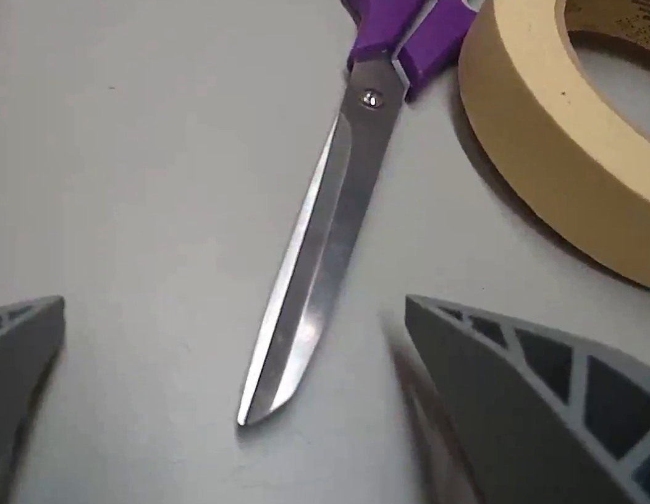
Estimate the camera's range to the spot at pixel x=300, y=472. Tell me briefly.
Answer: Roughly 0.118 metres.
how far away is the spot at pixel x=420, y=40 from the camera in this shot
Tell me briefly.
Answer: 0.179 metres, roughly.
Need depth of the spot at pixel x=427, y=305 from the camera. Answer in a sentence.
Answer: That's 0.118 metres.
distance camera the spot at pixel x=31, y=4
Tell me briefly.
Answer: Roughly 0.180 metres.
